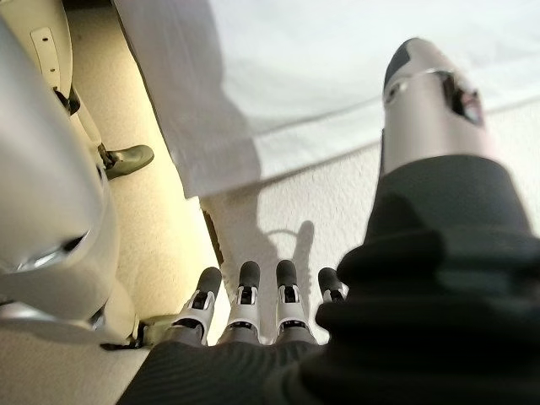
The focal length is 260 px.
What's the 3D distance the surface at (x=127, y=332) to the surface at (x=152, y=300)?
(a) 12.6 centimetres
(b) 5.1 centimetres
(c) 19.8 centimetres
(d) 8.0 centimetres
a
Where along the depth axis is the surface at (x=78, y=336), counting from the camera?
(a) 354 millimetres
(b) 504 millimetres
a
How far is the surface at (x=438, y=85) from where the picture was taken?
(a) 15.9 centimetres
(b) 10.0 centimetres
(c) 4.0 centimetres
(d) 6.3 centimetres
d
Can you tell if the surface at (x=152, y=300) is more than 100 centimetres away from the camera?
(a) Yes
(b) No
b
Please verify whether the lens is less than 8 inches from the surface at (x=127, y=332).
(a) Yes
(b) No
b
